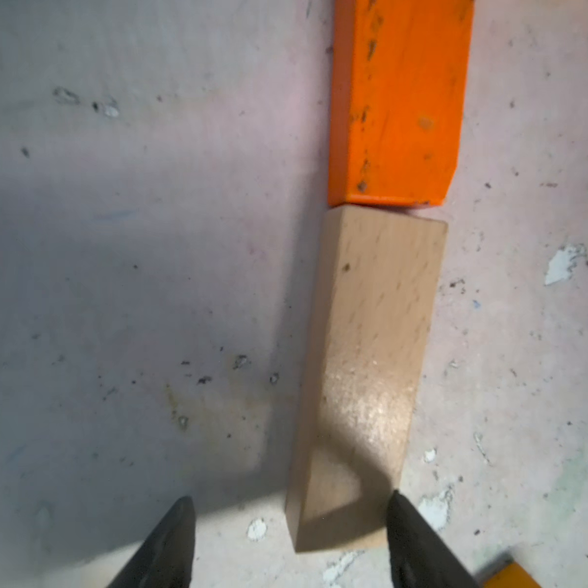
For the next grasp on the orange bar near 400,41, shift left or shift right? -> right
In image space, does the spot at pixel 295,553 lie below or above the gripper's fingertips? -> below
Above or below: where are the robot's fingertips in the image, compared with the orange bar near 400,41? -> below
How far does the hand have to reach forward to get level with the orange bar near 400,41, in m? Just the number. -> 0.024
